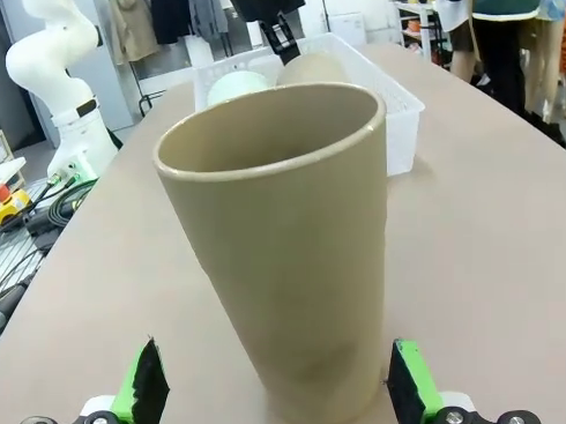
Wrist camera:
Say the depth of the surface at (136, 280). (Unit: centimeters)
35.0 cm

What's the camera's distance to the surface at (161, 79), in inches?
155.1 in

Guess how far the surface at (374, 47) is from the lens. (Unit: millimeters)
913 mm

